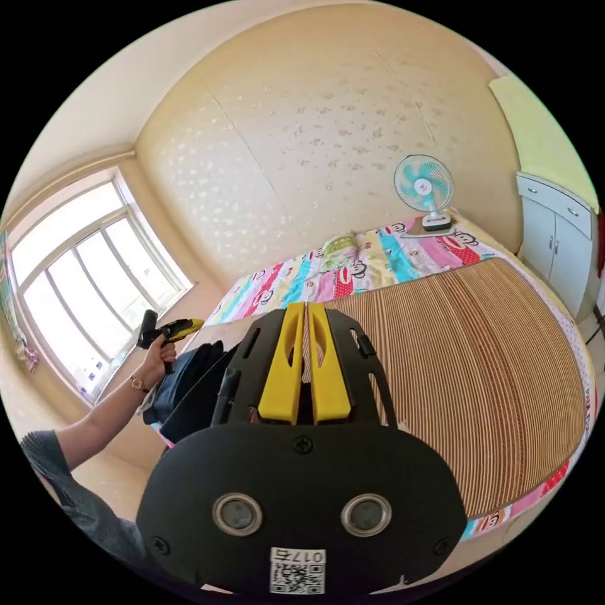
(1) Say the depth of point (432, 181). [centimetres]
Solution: 70.5 cm, roughly.
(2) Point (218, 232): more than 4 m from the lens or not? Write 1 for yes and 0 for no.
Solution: 0
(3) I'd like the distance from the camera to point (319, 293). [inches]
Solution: I'd say 37.3 in.
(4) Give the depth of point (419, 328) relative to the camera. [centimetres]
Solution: It's roughly 48.6 cm from the lens.
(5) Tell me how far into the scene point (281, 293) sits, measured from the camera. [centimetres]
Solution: 116.2 cm.
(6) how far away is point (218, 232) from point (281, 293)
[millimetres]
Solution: Best guess: 1127 mm.
